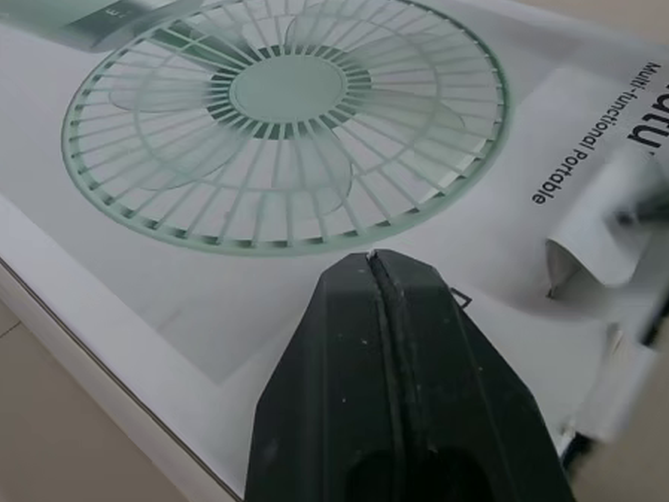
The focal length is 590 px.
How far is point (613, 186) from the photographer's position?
118mm

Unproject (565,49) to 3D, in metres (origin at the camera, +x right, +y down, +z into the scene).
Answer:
(0.065, -0.057, 0.160)

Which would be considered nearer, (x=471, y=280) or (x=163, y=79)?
(x=471, y=280)

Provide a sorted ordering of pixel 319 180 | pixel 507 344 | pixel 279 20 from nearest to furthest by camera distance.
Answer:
1. pixel 507 344
2. pixel 319 180
3. pixel 279 20

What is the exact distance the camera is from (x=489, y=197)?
12.6cm

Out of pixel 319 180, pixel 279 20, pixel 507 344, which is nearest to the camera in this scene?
pixel 507 344

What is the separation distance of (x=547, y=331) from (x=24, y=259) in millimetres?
104

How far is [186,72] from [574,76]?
4.21 inches

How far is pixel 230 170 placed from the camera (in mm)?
137

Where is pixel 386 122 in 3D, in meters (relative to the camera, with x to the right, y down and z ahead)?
(0.013, -0.032, 0.145)

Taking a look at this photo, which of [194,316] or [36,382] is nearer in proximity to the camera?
[194,316]

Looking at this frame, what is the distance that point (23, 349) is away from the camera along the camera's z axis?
0.678 feet

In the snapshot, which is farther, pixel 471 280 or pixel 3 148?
pixel 3 148

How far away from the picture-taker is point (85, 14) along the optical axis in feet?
0.626

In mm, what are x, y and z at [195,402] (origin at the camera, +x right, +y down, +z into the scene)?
(-23, 25, 99)

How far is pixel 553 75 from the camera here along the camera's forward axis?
0.503 ft

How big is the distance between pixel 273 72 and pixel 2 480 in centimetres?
14.4

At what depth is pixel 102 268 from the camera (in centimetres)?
11.9

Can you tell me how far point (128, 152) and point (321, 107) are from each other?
49 mm

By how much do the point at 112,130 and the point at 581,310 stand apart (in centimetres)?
11.9

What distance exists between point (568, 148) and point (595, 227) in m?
0.034

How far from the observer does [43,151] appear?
0.477 feet

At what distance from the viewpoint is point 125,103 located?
15.8 cm
